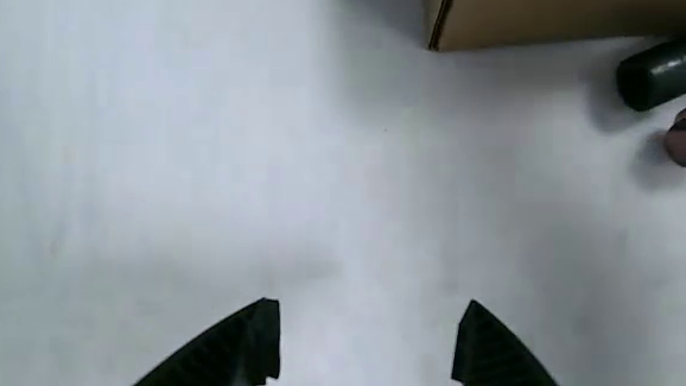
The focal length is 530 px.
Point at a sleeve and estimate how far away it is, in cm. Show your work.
Pixel: (653, 74)
Edge pixels: (645, 50), (666, 101)
Apparent span = sqrt((666 - 645)^2 + (101 - 50)^2) = 55 px
Actual span ≈ 1.7 cm
Distance = focal length * actual span / apparent span = 530 * 1.7 / 55 = 16.4 cm
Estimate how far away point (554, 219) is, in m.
0.179
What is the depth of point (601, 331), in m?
0.171
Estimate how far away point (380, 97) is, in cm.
19.0
